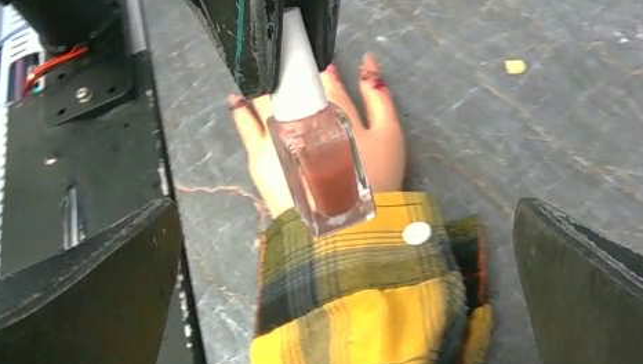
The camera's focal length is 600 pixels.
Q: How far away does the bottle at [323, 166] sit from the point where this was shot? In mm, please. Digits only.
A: 168
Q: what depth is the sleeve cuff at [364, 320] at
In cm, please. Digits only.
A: 24.4
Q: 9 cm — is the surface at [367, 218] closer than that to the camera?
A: no
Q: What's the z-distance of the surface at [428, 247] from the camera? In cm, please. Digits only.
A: 26.3
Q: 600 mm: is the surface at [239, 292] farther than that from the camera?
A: no
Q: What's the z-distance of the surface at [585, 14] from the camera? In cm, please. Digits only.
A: 36.0
